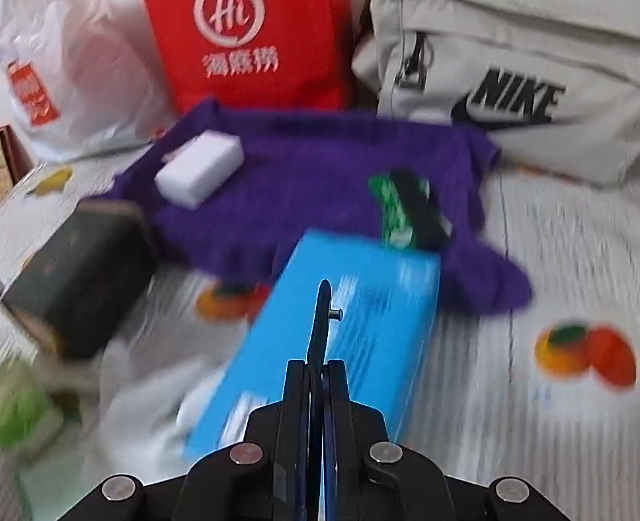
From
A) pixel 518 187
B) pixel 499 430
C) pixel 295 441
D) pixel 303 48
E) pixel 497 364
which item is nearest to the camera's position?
pixel 295 441

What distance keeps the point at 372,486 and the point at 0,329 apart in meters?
0.390

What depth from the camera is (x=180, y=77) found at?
0.466 meters

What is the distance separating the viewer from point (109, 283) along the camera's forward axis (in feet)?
0.892

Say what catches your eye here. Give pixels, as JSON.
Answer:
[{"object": "blue tissue pack", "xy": [340, 328]}]

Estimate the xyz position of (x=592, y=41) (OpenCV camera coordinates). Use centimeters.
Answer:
(27.4, -22.2, 29.8)

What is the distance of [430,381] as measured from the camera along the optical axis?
0.236 m

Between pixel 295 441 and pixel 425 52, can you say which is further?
pixel 425 52

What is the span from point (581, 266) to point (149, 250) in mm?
356

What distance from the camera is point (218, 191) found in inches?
15.56

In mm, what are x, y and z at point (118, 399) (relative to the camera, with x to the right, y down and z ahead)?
(-139, 95, 245)

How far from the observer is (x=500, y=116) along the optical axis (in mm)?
355

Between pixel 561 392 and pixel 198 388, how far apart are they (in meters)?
0.235

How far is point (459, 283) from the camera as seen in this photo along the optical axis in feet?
0.826

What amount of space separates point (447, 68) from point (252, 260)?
0.265 metres

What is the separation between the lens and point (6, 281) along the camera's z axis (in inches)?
13.68

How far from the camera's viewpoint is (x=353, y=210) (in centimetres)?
34.5

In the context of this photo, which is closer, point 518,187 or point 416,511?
point 416,511
